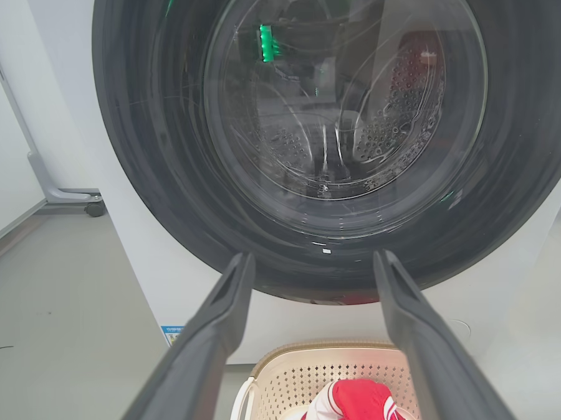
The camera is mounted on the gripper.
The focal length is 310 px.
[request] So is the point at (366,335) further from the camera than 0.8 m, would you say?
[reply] no
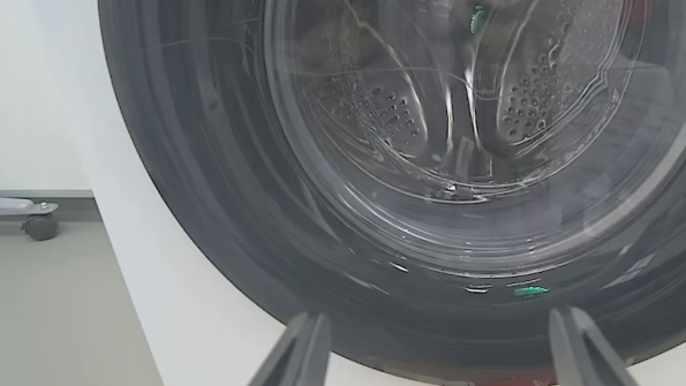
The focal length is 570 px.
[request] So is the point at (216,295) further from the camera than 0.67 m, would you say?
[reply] no
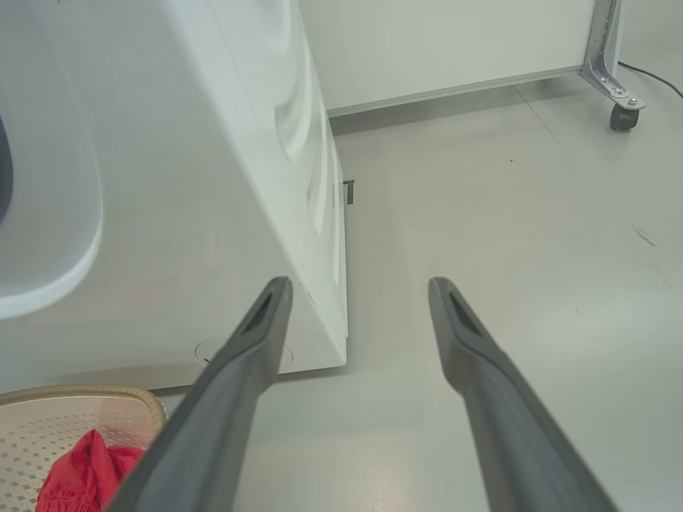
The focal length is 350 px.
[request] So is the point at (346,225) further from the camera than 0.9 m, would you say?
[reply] no
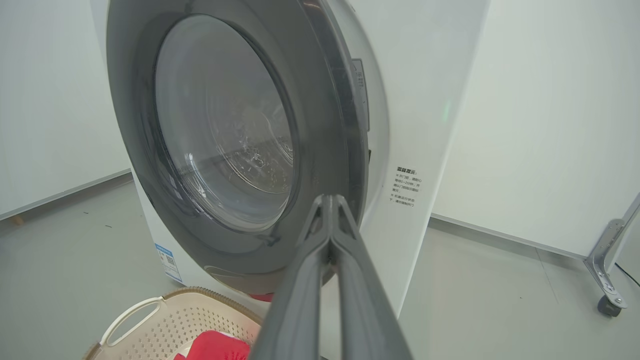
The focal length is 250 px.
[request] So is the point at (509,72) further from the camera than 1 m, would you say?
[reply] no
